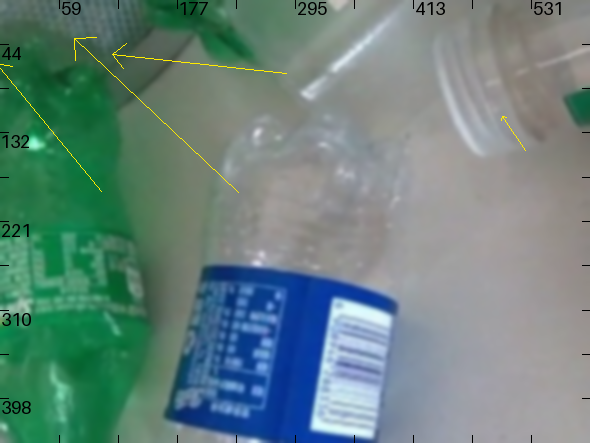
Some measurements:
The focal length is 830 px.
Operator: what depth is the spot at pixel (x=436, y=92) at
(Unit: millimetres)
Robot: 265 millimetres
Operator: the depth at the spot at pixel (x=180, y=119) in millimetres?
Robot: 334 millimetres
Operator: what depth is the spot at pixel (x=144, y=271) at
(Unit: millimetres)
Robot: 314 millimetres
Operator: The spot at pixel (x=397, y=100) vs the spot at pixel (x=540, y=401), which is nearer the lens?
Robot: the spot at pixel (x=540, y=401)
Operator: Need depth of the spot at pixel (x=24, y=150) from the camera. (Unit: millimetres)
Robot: 282 millimetres
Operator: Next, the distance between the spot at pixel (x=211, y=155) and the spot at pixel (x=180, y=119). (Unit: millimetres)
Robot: 26 millimetres
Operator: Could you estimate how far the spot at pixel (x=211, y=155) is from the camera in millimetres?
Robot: 317 millimetres
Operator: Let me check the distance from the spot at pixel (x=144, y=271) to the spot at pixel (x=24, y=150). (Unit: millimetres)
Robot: 62 millimetres
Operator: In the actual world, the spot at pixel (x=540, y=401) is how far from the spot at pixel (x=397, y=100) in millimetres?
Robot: 100 millimetres
